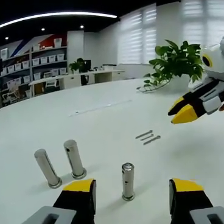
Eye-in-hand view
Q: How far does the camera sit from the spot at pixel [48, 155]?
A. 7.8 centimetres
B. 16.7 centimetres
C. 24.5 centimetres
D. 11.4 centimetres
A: C. 24.5 centimetres
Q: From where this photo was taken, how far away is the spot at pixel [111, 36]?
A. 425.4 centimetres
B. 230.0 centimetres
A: A. 425.4 centimetres
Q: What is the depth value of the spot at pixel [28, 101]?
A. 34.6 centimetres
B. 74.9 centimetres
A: B. 74.9 centimetres
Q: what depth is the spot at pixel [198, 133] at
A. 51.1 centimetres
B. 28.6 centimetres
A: B. 28.6 centimetres
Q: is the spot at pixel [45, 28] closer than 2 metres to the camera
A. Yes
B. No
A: B. No
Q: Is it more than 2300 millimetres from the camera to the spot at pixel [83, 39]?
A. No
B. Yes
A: B. Yes
